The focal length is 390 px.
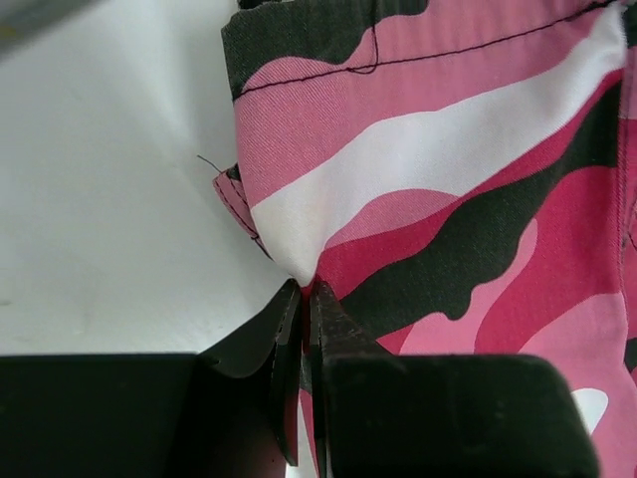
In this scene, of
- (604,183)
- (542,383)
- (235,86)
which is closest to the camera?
(542,383)

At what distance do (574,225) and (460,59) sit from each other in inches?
3.81

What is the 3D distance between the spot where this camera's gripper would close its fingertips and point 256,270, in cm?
3.2

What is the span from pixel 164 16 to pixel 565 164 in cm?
18.2

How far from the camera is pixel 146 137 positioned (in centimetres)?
15.5

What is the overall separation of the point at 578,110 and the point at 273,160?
137mm

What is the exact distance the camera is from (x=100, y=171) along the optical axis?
15.5 centimetres

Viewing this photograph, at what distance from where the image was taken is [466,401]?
0.031 metres

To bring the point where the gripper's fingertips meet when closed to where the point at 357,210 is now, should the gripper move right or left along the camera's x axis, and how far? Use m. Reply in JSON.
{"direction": "right", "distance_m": 0.021}

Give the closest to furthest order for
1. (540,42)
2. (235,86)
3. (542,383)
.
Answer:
1. (542,383)
2. (235,86)
3. (540,42)

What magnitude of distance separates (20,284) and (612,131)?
0.268m

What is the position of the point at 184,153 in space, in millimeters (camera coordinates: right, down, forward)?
(-56, -37, 158)

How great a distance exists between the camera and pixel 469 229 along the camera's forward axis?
170 millimetres

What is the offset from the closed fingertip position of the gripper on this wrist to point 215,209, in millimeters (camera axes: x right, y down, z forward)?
(-39, -31, 15)

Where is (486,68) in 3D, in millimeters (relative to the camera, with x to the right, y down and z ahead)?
(69, -74, 162)

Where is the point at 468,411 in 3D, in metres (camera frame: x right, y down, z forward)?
(0.012, 0.013, 0.031)

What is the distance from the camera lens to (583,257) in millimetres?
189

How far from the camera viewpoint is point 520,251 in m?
0.179

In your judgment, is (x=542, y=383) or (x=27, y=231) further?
(x=27, y=231)

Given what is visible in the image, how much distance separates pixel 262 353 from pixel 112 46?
0.451 feet

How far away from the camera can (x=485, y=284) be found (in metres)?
0.178

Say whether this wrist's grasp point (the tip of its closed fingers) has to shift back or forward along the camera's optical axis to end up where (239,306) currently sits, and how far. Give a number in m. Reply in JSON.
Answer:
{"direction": "forward", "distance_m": 0.024}

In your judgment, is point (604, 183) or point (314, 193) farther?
point (604, 183)

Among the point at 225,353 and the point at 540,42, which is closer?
the point at 225,353

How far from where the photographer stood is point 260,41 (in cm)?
13.7

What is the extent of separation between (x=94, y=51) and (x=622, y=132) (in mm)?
229

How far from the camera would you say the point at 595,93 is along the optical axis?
17.2 cm
